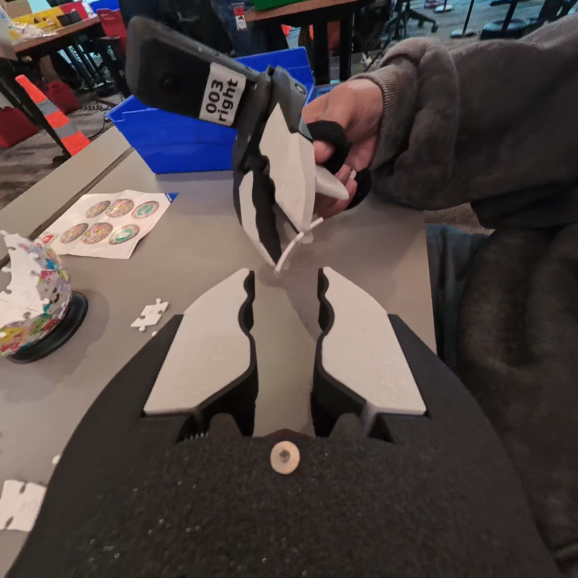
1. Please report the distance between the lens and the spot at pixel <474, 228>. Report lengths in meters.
1.016 m.
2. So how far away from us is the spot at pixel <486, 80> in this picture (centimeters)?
20.1 cm.
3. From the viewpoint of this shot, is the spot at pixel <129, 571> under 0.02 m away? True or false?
False.
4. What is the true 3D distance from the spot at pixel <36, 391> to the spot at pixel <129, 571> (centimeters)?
30.1 cm.
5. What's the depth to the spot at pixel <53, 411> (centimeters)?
21.9 cm.
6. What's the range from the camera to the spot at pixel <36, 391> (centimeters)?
23.4 cm.
